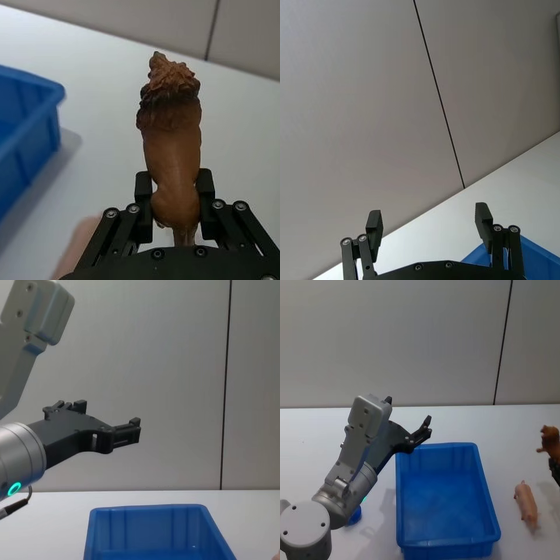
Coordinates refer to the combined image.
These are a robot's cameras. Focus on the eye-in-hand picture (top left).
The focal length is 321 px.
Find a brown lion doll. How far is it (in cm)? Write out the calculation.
Position in the image: (169, 132)
Edges: (143, 148), (199, 149)
Size in pixels = sqrt((199 - 143)^2 + (149 - 148)^2) = 56 px
Physical size ≈ 3.0 cm
Depth = focal length * physical size / size in pixels = 321 * 3.0 / 56 = 17.2 cm
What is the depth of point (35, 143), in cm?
28.5
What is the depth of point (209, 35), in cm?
48.4
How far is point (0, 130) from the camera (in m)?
0.343
